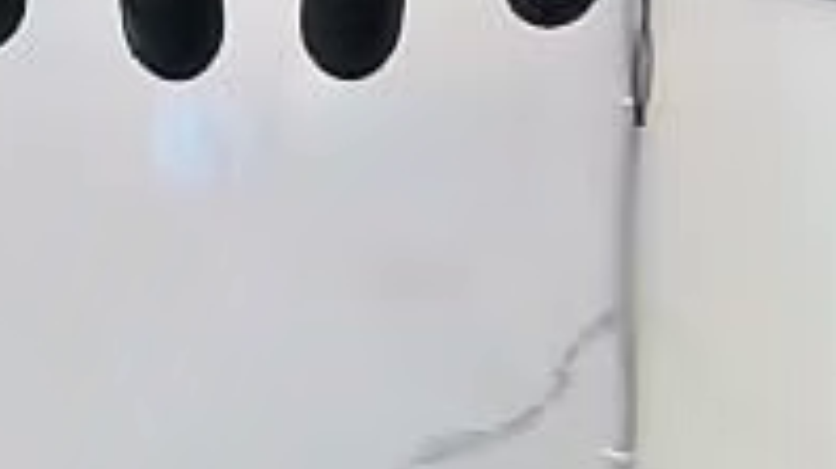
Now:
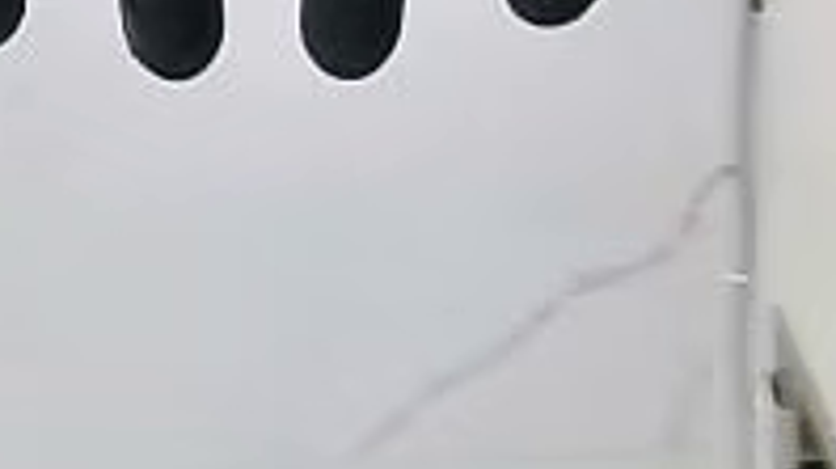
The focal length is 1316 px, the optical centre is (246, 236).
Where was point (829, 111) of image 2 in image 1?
[723, 184]
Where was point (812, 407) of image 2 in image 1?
out of view
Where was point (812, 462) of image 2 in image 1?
out of view
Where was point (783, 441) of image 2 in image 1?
out of view
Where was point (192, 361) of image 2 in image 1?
out of view
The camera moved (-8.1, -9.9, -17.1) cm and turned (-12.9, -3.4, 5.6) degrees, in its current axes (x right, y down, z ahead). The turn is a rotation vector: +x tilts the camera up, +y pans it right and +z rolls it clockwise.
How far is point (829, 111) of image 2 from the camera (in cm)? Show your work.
Match in image 1: (723, 184)
Lens distortion: small
With the camera's turn undone = (723, 184) rotated by (12.9, 3.4, -5.6) degrees = (812, -180)
Shift in y = -180 - 111 = -291 px
Pixels from centre = -180 - 236 = -416 px
Depth = (focal length · move down - pixels from centre · move ahead) / shift = (1316 · (-9.9) - (-416) · (-17.1)) / (-291) = (-13028.4 - 7113.6) / (-291) = -20142 / (-291) = 69.2 cm
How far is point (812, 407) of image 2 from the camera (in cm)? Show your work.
Match in image 1: out of view, so can't triangulate
Estimated depth ≈ 78.3 cm
